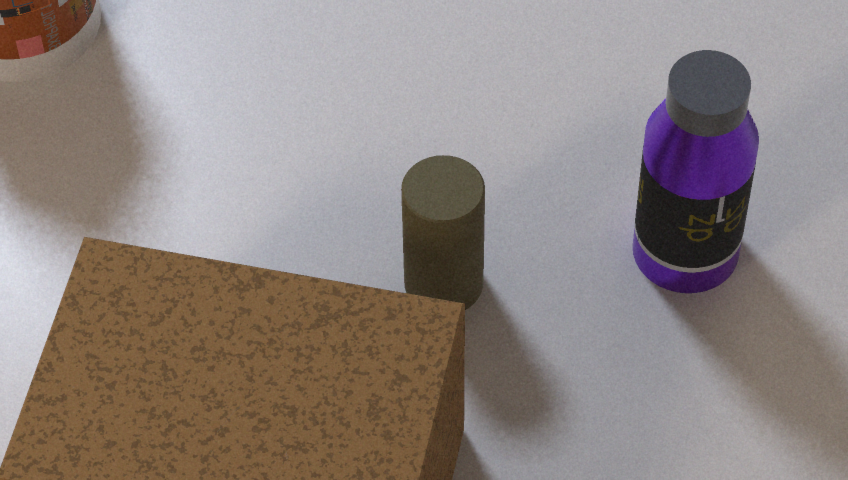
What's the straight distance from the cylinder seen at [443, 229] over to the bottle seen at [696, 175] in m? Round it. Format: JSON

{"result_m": 0.10}

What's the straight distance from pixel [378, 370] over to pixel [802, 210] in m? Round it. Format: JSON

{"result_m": 0.23}

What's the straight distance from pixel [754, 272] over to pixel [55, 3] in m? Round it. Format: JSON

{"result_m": 0.30}

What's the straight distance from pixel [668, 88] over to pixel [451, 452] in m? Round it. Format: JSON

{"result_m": 0.15}

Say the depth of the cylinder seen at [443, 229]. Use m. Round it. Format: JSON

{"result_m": 0.87}

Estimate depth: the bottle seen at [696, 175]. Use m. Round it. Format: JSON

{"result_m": 0.86}

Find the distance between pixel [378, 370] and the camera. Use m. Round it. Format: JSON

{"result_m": 0.80}

